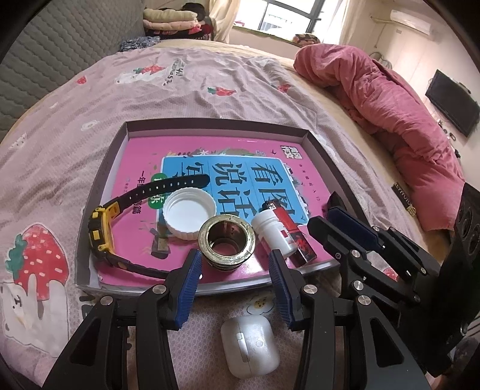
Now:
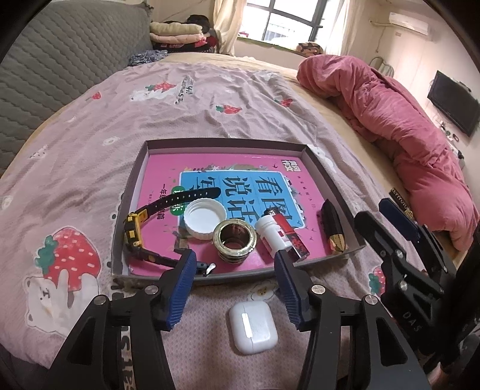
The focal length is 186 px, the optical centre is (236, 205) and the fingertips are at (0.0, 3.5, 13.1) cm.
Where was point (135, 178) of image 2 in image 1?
[110, 165]
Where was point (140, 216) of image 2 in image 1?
[110, 211]
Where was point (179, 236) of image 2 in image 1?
[158, 235]
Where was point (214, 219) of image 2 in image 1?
[200, 213]
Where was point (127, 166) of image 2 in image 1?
[104, 152]
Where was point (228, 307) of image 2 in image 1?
[219, 323]
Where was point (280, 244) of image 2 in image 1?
[283, 245]
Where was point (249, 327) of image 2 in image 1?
[245, 346]
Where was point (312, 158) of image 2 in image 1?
[315, 145]
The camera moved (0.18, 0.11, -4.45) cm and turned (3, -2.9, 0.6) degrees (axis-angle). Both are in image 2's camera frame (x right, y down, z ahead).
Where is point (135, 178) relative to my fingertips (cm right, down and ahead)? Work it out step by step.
Match in image 1: (110, 165)
Lens distortion: too large to triangulate
Depth by eye ≈ 23.2 cm
Right of the camera ≈ -14.3 cm
Down from the camera ≈ -3.8 cm
Offset = (right, down, depth) - fingertips = (-14.3, -3.8, 23.2) - (0.0, 3.5, 13.1) = (-14.3, -7.3, 10.1) cm
Between the fingers? no
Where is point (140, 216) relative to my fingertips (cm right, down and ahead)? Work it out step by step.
Match in image 1: (110, 211)
Lens distortion: too large to triangulate
Depth by eye ≈ 18.9 cm
Right of the camera ≈ -10.9 cm
Down from the camera ≈ 1.3 cm
Offset = (right, down, depth) - fingertips = (-10.9, 1.3, 18.9) - (0.0, 3.5, 13.1) = (-10.9, -2.2, 5.8) cm
Between the fingers? no
